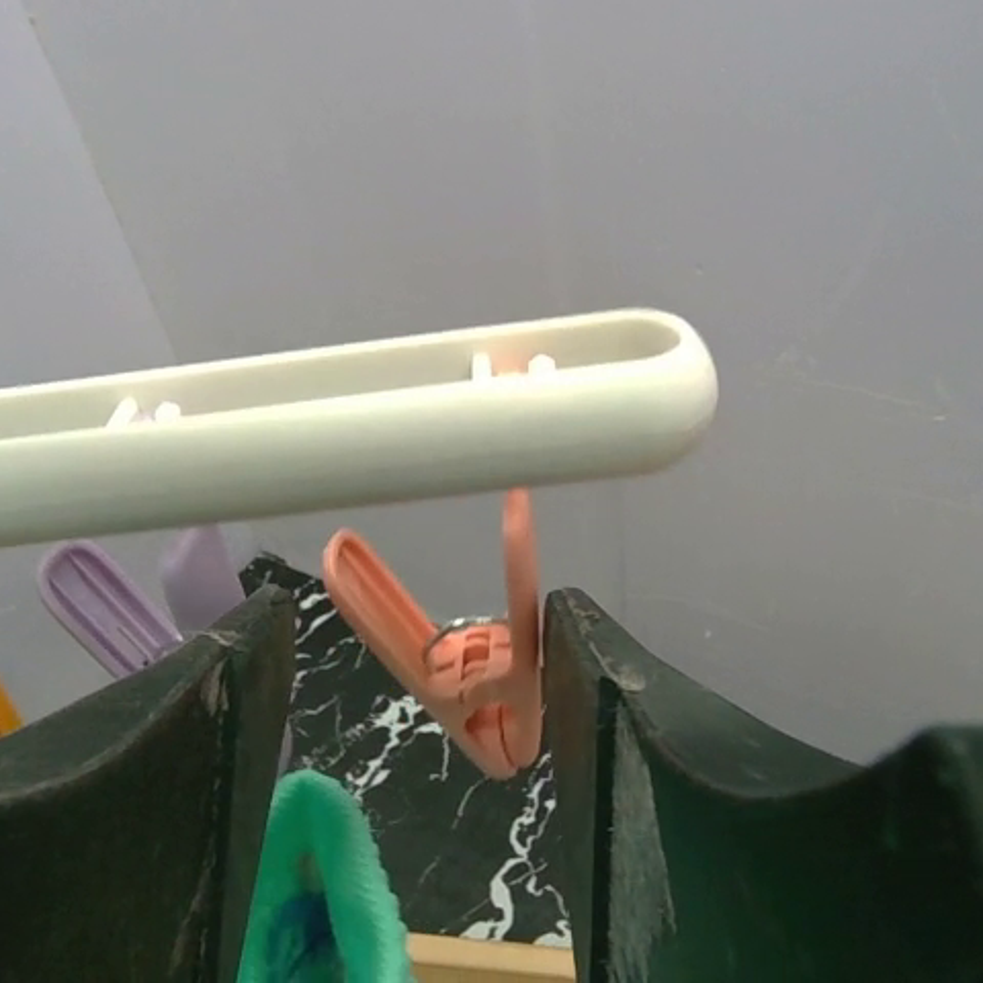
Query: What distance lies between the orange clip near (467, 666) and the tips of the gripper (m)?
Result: Approx. 0.014 m.
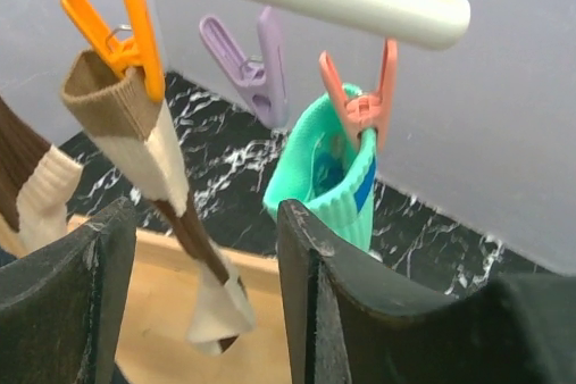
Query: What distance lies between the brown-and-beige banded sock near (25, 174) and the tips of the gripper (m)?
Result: Approx. 0.189 m.
